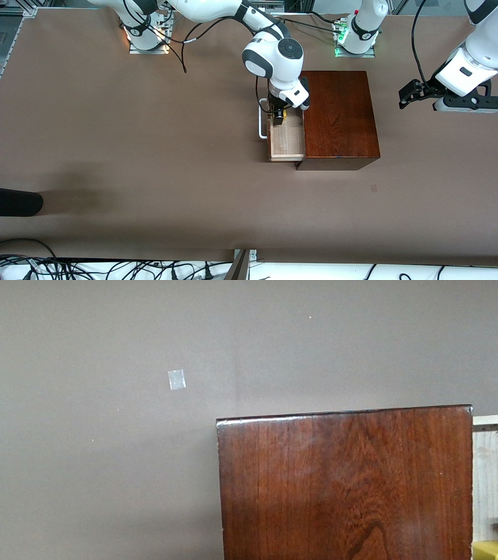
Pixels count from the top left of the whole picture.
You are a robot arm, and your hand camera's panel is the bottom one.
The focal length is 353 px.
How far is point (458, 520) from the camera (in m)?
0.36
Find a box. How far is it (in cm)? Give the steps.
Pixel: (344, 531)
Edges: (224, 548), (471, 534)
Apparent size = √((471 − 224)² + (548 − 534)²) = 247 px
Real size ≈ 25.5 cm
Depth = focal length × real size ÷ apparent size = 353 × 25.5 ÷ 247 = 36.4 cm
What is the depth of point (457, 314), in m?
0.54
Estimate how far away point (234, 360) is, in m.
0.56
